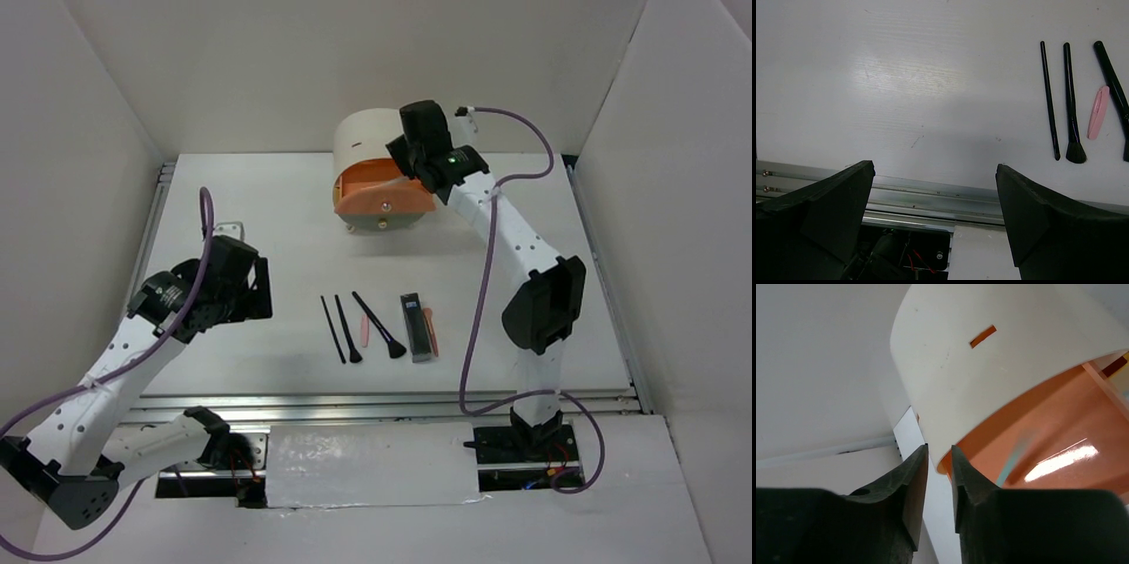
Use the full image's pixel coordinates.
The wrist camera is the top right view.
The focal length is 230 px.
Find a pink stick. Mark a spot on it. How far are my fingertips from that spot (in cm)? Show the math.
Where the fingertips would meet: at (933, 167), depth ≈ 14.9 cm
Pink stick: at (1098, 112), depth ≈ 33.5 cm
Ahead = object depth - fingertip depth = 33.5 - 14.9 = 18.6 cm
Right of the fingertips ≈ 23.6 cm
Down from the fingertips ≈ -6.1 cm
Distance = sqrt(ahead^2 + right^2 + down^2) = sqrt(18.6^2 + 23.6^2 + (-6.1)^2) = 30.7 cm
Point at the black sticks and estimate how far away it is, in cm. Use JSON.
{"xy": [1049, 99], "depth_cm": 33.4}
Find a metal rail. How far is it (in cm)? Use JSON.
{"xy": [931, 195], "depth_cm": 38.5}
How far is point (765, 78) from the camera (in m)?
0.35
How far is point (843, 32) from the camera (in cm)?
33.3
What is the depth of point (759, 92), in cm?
35.6
